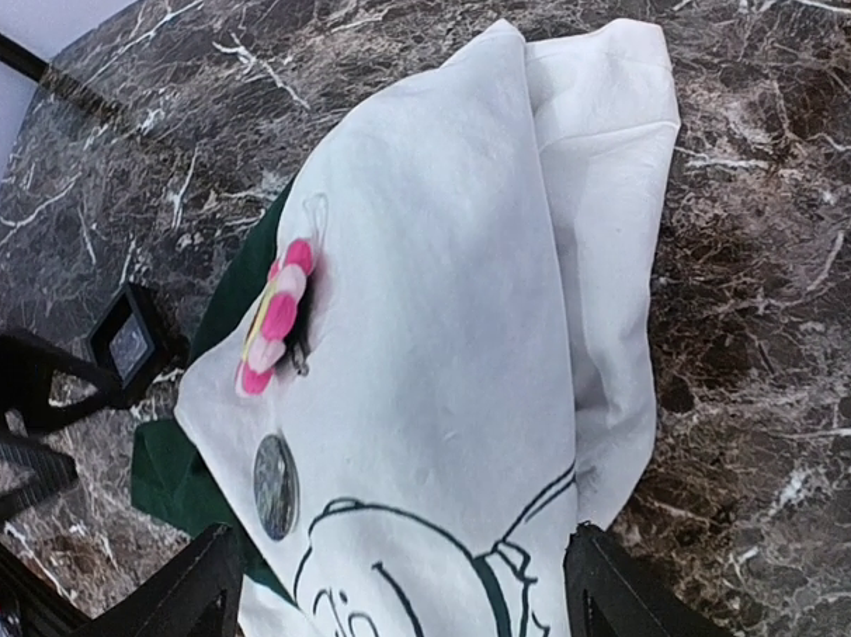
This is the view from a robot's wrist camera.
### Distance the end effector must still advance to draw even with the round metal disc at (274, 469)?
6.9 cm

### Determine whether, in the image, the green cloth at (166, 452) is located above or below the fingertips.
above

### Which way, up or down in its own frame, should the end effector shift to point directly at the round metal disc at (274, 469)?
down

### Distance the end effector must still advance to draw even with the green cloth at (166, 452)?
14.4 cm

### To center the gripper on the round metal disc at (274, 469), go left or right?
left

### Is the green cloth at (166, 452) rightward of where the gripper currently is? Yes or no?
no

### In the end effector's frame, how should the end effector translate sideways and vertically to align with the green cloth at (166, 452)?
left 15.3 cm; down 11.3 cm

